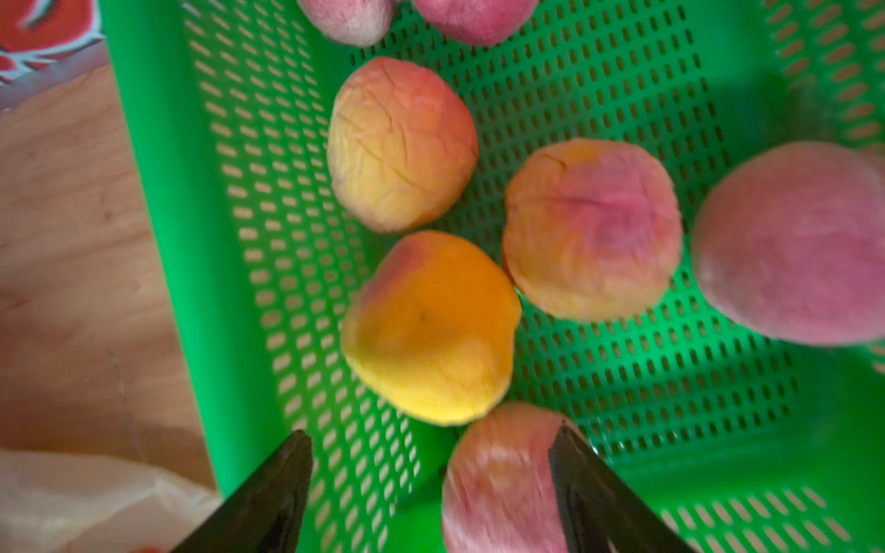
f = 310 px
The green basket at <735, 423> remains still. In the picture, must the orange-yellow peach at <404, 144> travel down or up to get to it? Down.
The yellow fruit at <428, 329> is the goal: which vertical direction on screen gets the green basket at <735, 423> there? Up.
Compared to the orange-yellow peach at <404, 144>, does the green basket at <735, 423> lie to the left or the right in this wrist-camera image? Right.
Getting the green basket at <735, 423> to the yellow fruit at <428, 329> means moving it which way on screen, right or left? Left.
